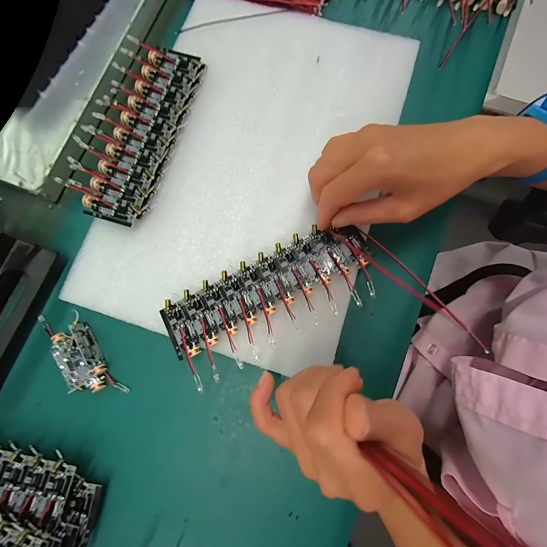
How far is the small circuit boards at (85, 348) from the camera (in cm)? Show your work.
Endpoints: (38, 316), (129, 391)
Actual size ≈ 9.1 cm
Apparent size = √((129 − 38)² + (391 − 316)²) = 118 px
Focal length ≈ 300 px
Depth = focal length × actual size ÷ apparent size = 300 × 9.1 ÷ 118 = 23.1 cm
